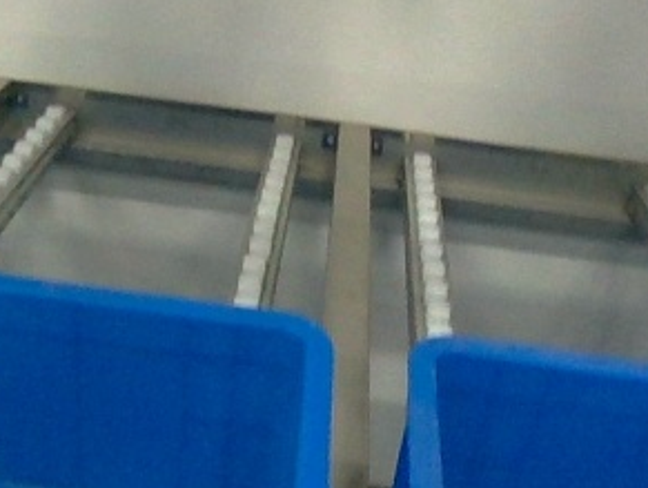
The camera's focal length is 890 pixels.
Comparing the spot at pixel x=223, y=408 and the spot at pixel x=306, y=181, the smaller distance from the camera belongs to the spot at pixel x=223, y=408.
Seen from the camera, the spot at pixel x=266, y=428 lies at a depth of 20.4 in.
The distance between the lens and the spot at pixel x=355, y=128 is 41.3 in.
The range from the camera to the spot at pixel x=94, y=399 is 20.3 in.
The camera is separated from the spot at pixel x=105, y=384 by 20.1 in.
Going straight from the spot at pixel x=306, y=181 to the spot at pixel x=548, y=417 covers 22.4 in.
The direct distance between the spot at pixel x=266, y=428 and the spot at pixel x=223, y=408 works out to 1.1 in.
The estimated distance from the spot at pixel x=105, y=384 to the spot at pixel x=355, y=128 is 23.7 in.
